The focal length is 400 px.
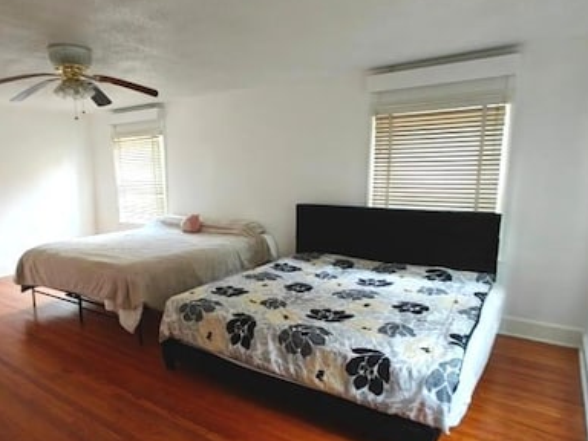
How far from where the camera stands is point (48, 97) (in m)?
4.52

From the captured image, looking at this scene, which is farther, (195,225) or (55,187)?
(55,187)

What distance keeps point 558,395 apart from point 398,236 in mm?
1572

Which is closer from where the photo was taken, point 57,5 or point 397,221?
point 57,5

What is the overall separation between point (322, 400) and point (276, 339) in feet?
1.32

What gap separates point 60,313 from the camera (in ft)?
12.3

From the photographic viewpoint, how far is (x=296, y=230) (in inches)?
172

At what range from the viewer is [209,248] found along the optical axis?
12.7 ft

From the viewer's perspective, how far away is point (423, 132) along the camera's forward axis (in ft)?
12.3

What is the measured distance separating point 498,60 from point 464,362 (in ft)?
7.85

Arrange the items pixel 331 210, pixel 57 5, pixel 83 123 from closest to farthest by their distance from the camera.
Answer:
pixel 57 5 < pixel 331 210 < pixel 83 123

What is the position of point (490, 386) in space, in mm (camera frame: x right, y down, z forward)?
(1253, 1084, 2759)

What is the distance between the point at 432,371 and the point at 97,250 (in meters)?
3.10

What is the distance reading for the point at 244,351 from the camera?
2348mm

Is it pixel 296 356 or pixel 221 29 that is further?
pixel 221 29

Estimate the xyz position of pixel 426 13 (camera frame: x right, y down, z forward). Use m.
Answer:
(0.75, -1.20, 2.55)

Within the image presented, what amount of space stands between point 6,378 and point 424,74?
3.94 m

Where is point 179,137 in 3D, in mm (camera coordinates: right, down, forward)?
(-1510, -1084, 5197)

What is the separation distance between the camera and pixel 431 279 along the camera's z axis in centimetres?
322

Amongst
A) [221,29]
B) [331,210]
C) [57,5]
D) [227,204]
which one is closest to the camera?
[57,5]

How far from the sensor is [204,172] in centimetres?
507

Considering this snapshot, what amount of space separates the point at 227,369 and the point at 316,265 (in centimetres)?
138

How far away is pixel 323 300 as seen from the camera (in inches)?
105
